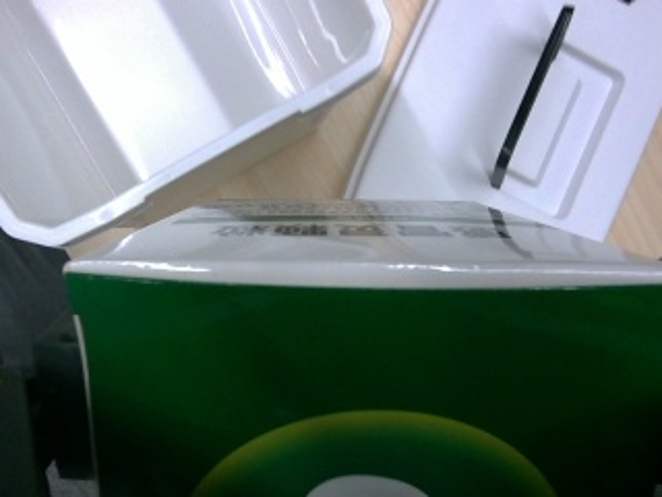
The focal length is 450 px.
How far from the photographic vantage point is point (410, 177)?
295mm

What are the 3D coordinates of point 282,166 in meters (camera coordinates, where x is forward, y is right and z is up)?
(0.308, -0.034, 0.056)

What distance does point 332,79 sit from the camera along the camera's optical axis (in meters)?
0.20

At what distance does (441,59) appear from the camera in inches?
11.86

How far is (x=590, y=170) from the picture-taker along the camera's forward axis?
32.8cm

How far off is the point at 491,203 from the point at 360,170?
0.296 ft

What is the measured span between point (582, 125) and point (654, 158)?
7.5cm

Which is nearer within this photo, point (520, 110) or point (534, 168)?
point (520, 110)

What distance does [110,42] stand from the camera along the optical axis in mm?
289

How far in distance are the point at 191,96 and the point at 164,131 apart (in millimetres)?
30

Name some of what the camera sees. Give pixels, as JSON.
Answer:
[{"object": "green box", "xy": [379, 377]}]

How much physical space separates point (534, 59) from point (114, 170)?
293mm

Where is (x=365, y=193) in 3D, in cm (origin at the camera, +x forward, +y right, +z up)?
(29.0, 2.1, 3.5)

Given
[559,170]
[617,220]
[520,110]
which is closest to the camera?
[520,110]

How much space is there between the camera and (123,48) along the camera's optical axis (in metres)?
0.29

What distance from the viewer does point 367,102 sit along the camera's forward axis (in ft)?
1.04

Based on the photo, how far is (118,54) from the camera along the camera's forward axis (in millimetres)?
290

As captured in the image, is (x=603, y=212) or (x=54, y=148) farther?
(x=603, y=212)
